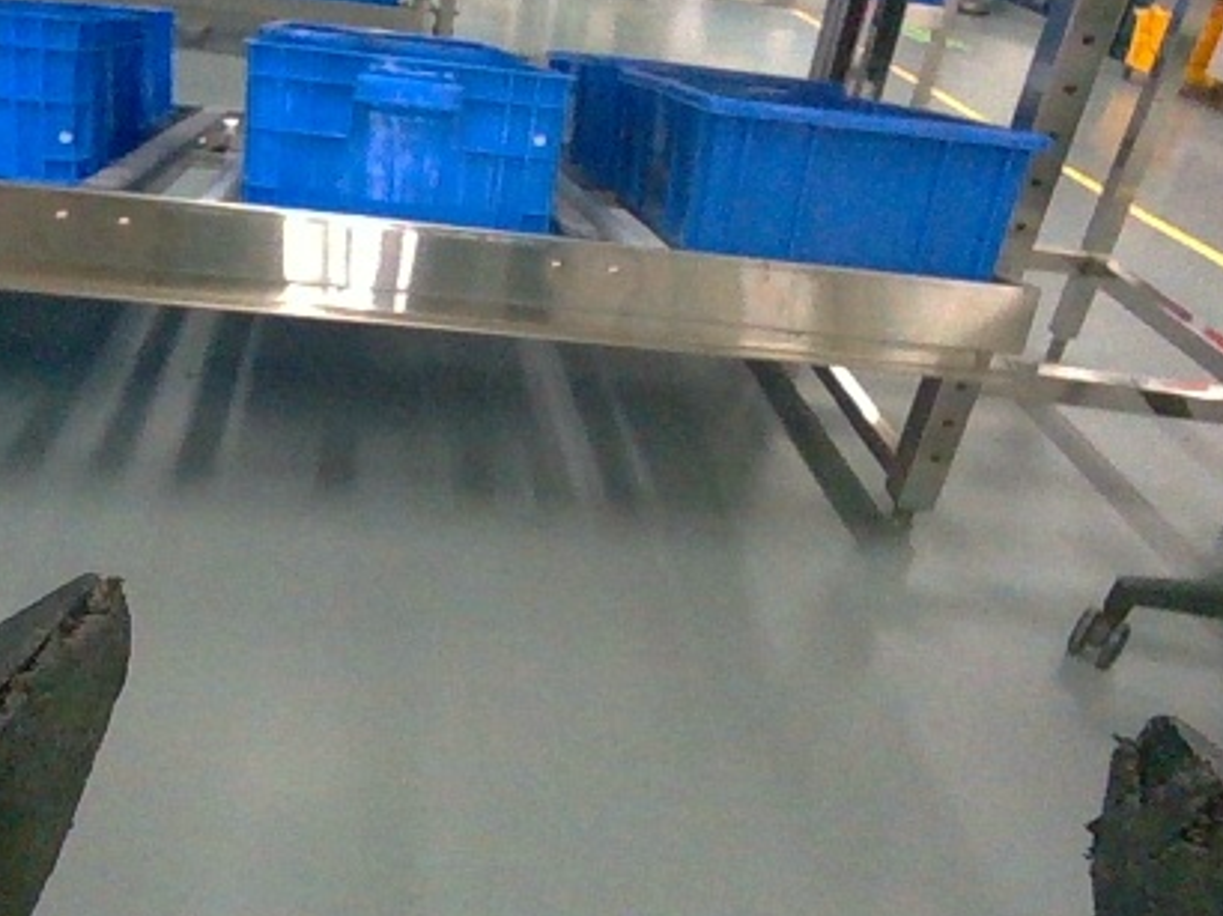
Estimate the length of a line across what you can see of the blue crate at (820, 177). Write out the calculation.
True size: about 38.5 cm
Edges: (648, 158), (1015, 200)
Size in pixels = sqrt((1015 - 648)^2 + (200 - 158)^2) = 369 px
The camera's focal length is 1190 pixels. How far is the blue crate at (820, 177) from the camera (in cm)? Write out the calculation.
Depth = focal length * true size / size in pixels = 1190 * 38.5 / 369 = 124.2 cm
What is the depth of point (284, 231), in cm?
113.0
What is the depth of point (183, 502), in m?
1.528
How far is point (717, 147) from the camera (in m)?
1.185
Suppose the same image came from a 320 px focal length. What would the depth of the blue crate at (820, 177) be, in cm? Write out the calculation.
Depth = focal length * true size / size in pixels = 320 * 38.5 / 369 = 33.4 cm
